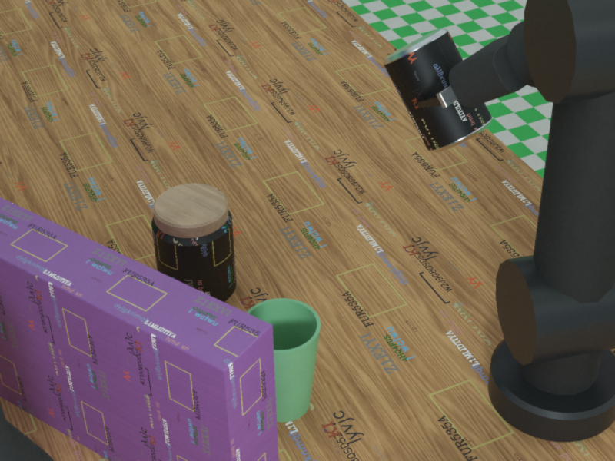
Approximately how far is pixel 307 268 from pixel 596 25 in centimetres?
47.1

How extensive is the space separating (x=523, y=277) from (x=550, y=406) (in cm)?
12.2

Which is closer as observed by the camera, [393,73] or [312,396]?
[312,396]

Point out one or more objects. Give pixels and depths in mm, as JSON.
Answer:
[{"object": "can", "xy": [428, 78], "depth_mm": 1104}]

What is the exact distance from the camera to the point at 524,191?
120.4cm

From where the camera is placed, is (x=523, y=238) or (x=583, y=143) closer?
(x=583, y=143)

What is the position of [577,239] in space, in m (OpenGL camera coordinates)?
(0.201, -0.007, -0.821)

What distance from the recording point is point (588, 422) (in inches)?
35.72

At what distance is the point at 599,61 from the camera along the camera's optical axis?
2.343 feet

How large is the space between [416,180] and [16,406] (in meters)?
0.50

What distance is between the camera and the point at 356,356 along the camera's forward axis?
100.6 centimetres

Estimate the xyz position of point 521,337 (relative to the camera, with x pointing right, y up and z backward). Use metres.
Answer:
(0.172, -0.086, -0.885)

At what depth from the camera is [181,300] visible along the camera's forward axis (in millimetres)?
799

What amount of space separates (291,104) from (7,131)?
1.124 ft

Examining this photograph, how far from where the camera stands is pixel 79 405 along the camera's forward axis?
892 mm

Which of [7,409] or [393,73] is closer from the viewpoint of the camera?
[7,409]

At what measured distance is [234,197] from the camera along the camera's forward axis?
1202mm

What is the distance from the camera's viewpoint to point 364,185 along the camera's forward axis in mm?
1217
